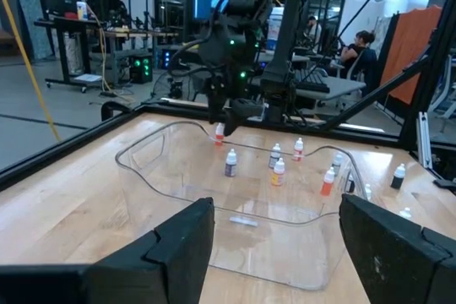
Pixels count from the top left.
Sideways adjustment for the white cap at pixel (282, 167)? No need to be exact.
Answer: right 5 centimetres
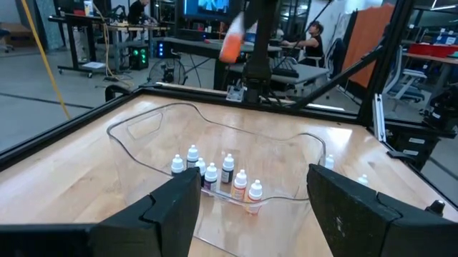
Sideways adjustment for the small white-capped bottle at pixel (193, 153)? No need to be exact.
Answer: left 7 centimetres
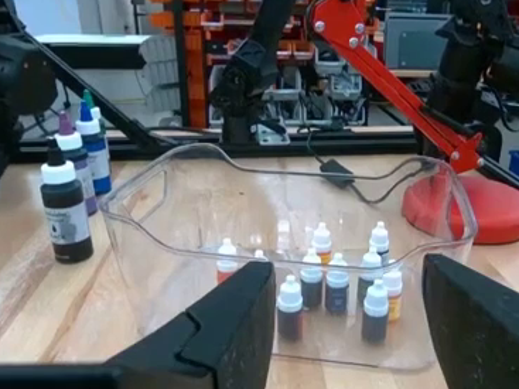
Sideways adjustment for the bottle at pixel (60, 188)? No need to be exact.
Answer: left 24 centimetres
